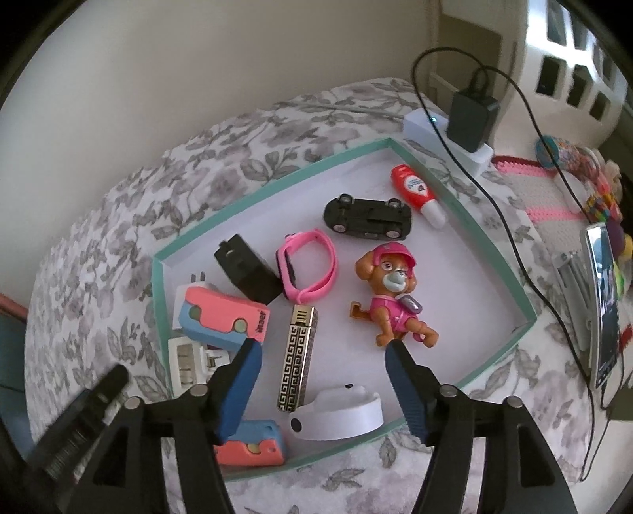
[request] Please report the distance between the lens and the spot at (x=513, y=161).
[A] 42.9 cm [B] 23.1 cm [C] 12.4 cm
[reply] [B]
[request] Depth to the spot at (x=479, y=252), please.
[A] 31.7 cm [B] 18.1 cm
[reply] [B]
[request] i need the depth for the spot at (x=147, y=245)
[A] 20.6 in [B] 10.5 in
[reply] [B]
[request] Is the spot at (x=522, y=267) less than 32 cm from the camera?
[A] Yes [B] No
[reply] [A]
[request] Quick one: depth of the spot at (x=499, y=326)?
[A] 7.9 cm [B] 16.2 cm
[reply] [B]
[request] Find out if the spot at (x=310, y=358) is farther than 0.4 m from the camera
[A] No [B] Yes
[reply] [A]
